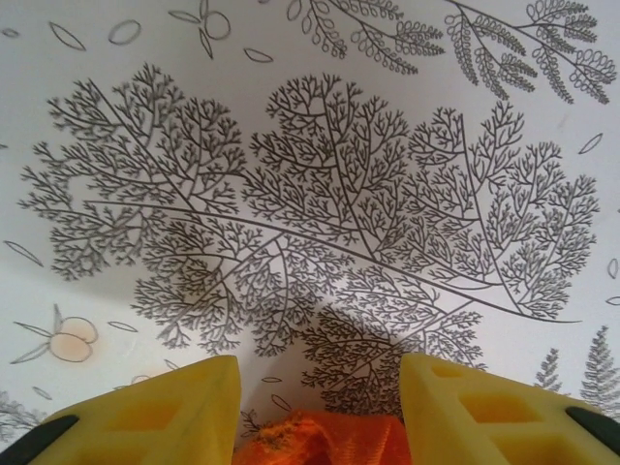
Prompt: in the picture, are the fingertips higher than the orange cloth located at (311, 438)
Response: Yes.

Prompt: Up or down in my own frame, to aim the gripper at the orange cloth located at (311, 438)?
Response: Down.

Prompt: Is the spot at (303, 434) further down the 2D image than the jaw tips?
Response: Yes.

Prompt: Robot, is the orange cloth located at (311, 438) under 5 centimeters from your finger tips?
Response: Yes.

